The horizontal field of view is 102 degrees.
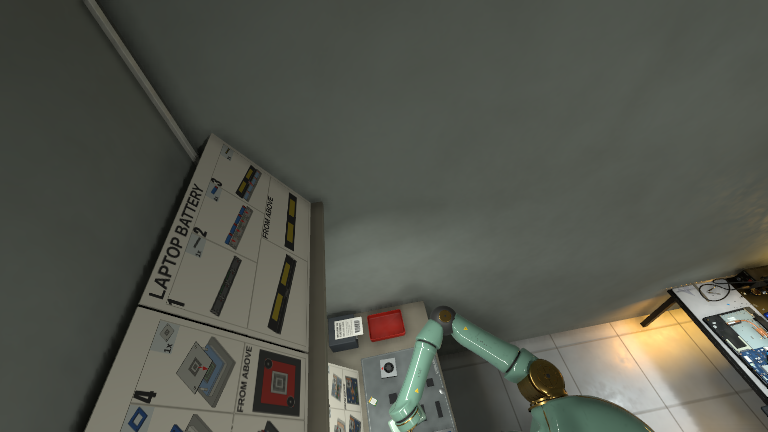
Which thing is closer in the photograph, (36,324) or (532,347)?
(36,324)

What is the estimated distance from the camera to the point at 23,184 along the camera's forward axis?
0.352 metres

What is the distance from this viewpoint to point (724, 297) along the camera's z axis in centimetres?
166.4

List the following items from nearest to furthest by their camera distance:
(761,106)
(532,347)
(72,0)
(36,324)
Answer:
(36,324), (72,0), (761,106), (532,347)

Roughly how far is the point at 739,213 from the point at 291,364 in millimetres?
1826

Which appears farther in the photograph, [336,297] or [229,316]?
[336,297]

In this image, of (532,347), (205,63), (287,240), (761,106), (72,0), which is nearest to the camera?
(72,0)

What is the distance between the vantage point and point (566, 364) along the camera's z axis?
189.6cm

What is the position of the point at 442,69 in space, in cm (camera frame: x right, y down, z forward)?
(12.8, -31.9, 68.2)

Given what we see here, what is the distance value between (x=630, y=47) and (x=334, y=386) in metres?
1.280

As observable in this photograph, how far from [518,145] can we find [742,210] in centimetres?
119.5

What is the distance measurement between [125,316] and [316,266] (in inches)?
14.28

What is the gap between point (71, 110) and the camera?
42.9 centimetres

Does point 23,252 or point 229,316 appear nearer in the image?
point 23,252

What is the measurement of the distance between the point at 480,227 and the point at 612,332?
158.6cm

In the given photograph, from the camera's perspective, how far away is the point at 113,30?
20.48 inches

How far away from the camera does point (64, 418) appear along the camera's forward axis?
0.350 m

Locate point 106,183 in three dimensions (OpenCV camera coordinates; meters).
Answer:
(-0.411, -0.048, 0.464)

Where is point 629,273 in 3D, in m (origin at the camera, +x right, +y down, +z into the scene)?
(1.220, 0.286, 1.555)

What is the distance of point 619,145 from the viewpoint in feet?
3.030

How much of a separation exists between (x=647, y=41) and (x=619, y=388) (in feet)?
6.238

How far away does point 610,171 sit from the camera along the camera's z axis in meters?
0.999

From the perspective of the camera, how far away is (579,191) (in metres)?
1.046
